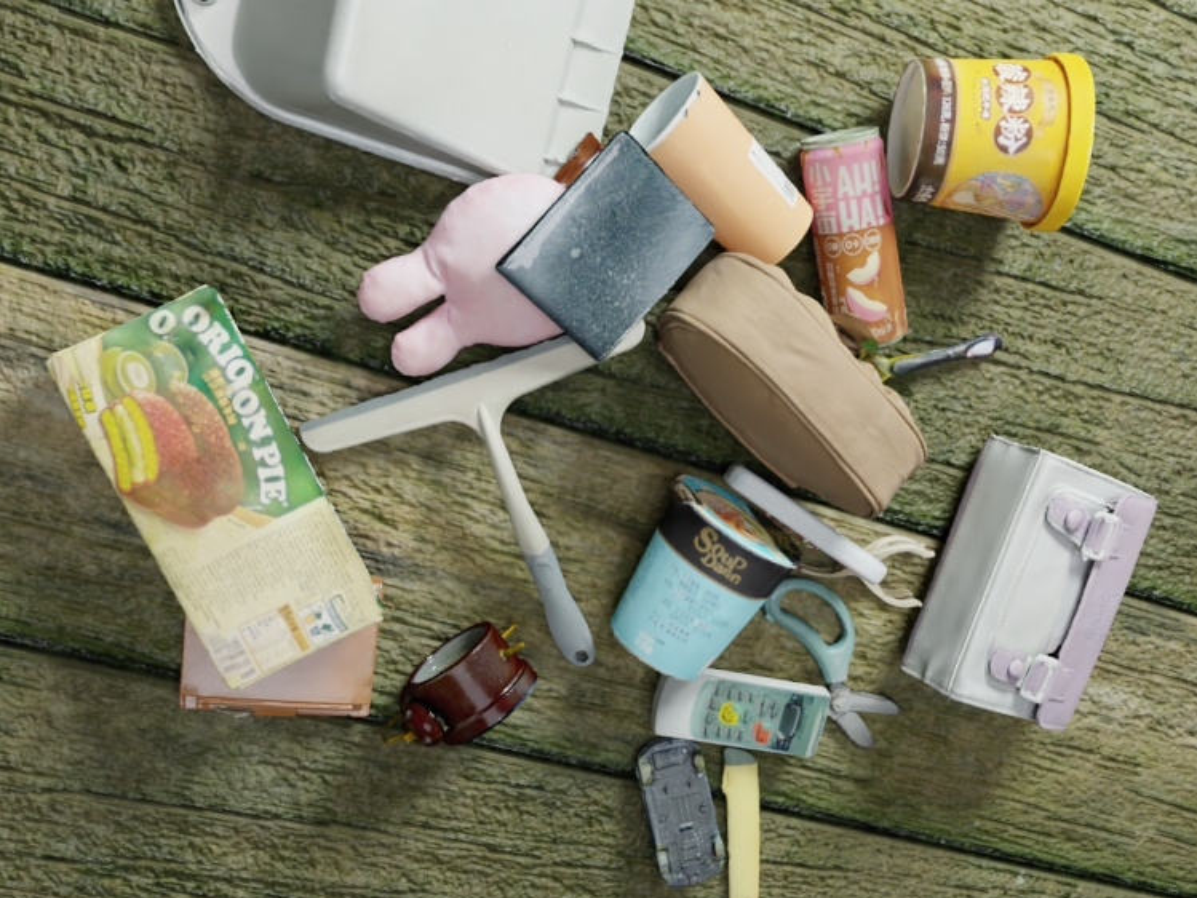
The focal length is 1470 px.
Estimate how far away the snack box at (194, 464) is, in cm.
95.1
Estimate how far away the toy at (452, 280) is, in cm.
96.8
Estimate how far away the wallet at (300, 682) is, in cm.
102.5
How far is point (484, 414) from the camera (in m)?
1.011
